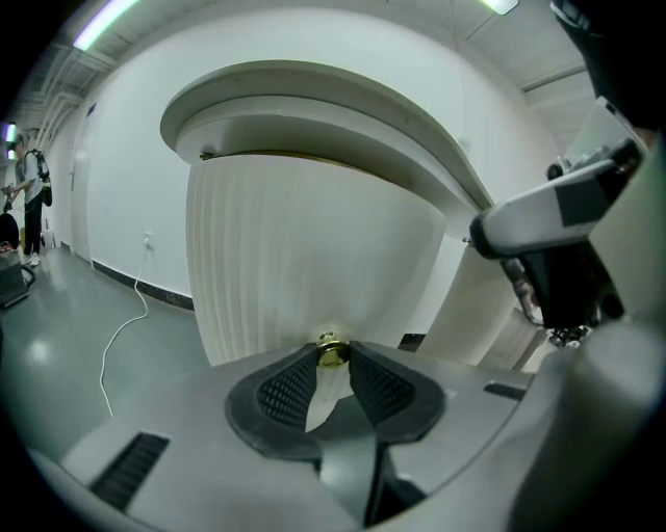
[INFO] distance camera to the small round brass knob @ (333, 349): 0.106 m.
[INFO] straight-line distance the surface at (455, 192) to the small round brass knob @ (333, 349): 0.198 m.
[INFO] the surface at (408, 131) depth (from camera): 0.085 m.
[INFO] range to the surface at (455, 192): 0.137 m.
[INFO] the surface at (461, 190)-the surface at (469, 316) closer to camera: The surface at (461, 190).
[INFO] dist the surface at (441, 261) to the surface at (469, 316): 0.416 m.
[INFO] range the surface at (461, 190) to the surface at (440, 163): 0.058 m.
